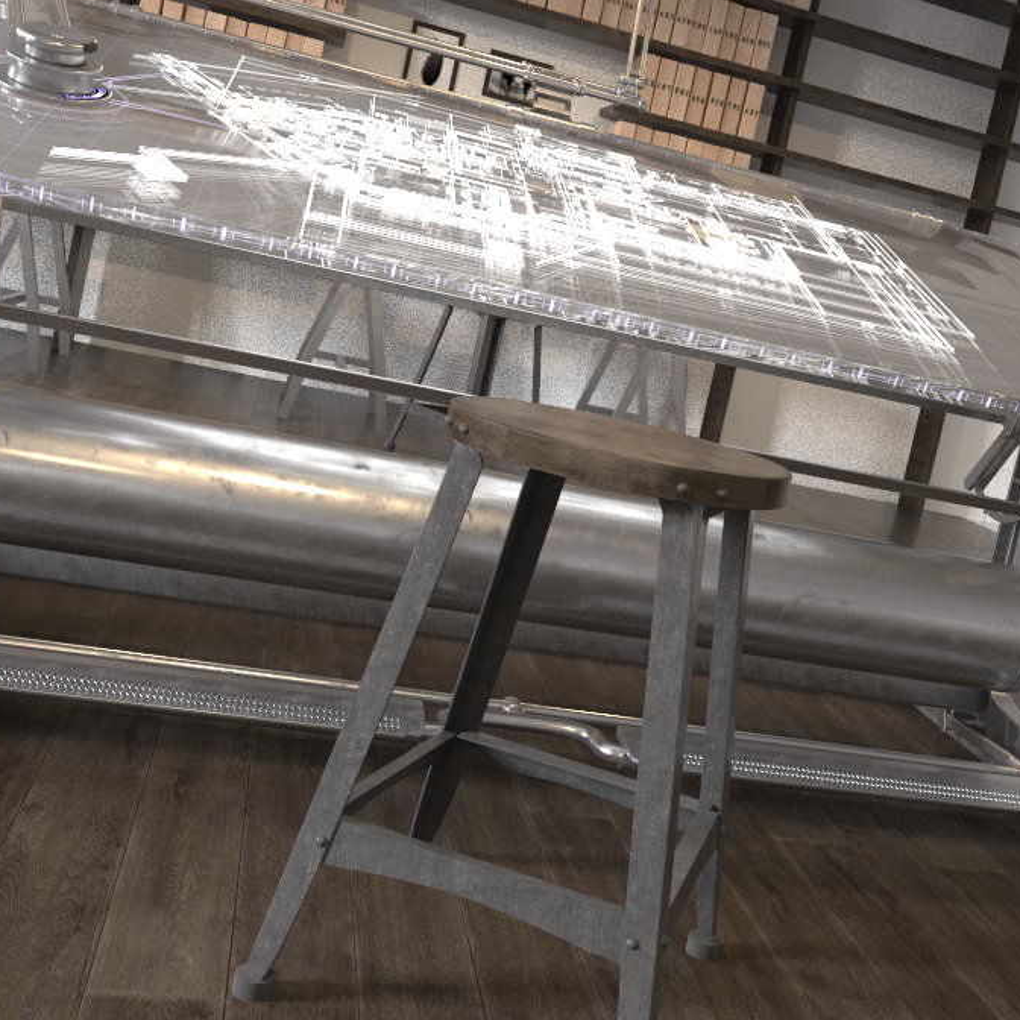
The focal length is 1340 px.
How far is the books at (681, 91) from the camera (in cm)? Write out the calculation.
Edges: (687, 64), (675, 120)
Physical span: about 22.7 cm
Span in pixels = sqrt((687 - 675)^2 + (120 - 64)^2) = 57 px
Depth = focal length * physical span / span in pixels = 1340 * 22.7 / 57 = 533.6 cm
